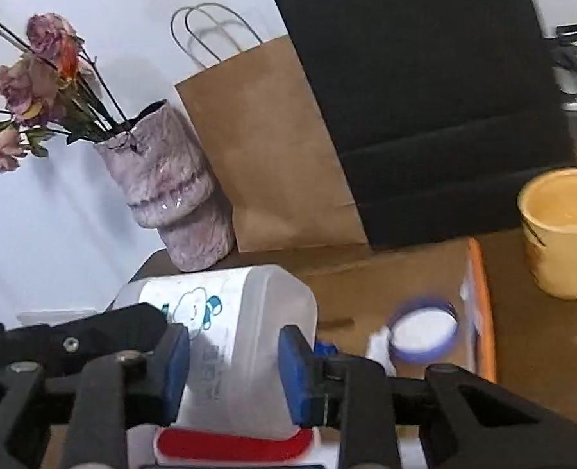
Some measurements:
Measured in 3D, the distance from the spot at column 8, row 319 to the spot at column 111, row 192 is 857mm.
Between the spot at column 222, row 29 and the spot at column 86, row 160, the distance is 391mm.
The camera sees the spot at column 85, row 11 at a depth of 626mm.
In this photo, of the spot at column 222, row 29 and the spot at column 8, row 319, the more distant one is the spot at column 8, row 319.
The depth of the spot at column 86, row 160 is 815mm.
